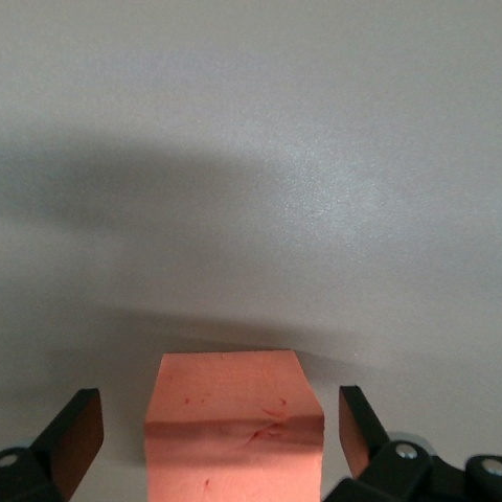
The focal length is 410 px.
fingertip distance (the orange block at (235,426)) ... 1.2 inches
